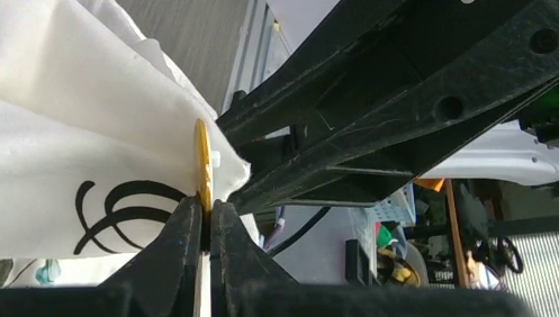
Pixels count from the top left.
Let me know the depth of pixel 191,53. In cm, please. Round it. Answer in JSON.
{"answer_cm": 48}
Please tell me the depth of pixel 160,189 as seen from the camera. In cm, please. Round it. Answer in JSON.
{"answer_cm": 16}
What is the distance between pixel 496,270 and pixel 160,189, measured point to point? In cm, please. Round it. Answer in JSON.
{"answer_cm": 393}
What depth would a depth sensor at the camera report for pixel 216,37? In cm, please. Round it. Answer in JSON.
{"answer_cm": 54}
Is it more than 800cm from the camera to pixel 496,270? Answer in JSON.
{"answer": false}
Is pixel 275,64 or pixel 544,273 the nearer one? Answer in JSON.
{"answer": "pixel 275,64"}
